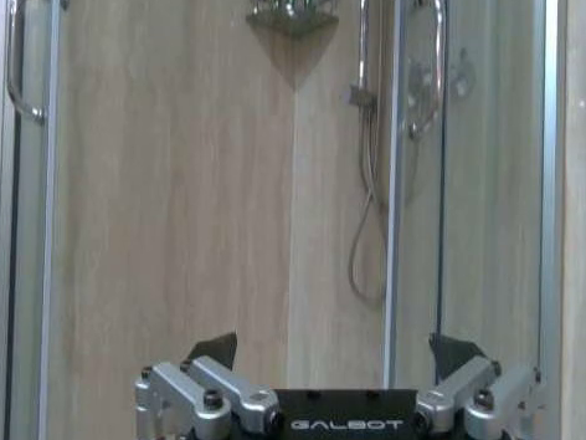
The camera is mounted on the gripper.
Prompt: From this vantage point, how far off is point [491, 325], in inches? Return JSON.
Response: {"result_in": 34.8}

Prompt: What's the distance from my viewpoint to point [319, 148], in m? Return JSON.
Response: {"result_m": 1.364}

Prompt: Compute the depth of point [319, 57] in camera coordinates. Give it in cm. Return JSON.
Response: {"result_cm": 138.2}

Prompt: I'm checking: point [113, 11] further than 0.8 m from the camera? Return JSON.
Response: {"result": true}

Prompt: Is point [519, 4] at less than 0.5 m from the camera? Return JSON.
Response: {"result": false}

